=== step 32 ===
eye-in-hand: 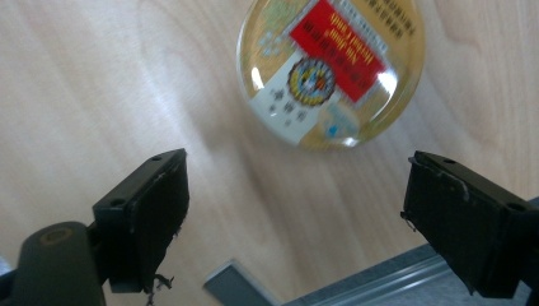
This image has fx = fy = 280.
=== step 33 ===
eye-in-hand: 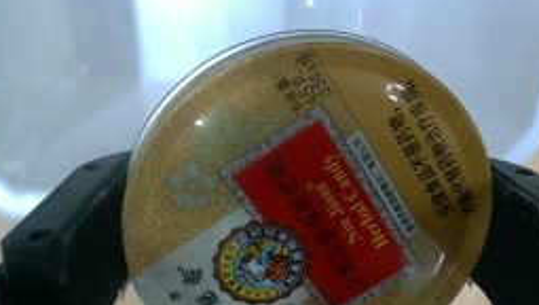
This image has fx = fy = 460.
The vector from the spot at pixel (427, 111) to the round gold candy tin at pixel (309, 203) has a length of 2.6 centimeters.
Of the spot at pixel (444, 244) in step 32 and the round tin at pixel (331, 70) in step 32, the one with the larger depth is the round tin at pixel (331, 70) in step 32.
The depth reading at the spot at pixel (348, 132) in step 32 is 11.0 centimeters.
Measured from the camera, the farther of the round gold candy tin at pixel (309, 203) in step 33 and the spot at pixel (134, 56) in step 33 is the spot at pixel (134, 56) in step 33.
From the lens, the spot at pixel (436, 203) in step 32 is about 7.9 centimeters away.
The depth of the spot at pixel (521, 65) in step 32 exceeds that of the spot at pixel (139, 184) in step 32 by 6.2 centimeters.
